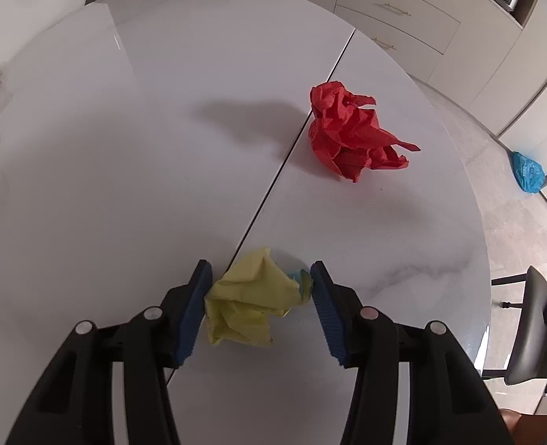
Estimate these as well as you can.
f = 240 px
Is the distance from the camera to pixel <261, 117> smaller than the distance from the camera to pixel <303, 229>? (yes/no) -> No
What's the distance to pixel <136, 206> from the camera position (millimetres)? Tell me briefly. -> Seen from the camera, pixel <136, 206> lies at a depth of 134 millimetres.
Not the pixel distance, the real one: how far is pixel <78, 125> from pixel <228, 341> (millimetres)? Tell me briefly. -> The vector from pixel <78, 125> to pixel <228, 341> has a length of 215 millimetres.
